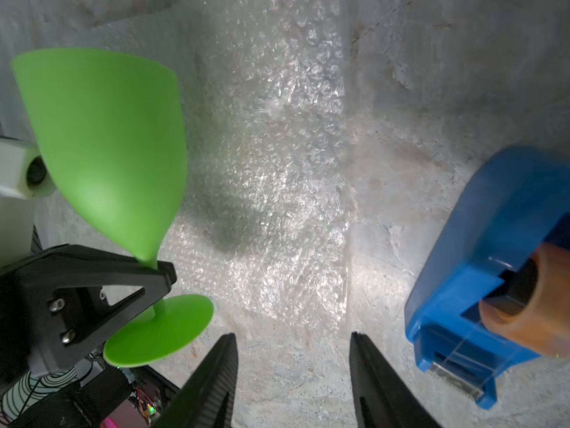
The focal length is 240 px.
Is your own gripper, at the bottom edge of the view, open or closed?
It's open
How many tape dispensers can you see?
Just one
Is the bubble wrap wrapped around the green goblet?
No, the bubble wrap is lying flat on the surface.
For this image, determine the depth of the bubble wrap @ x=284, y=178. Measure in mm. Number only.
189
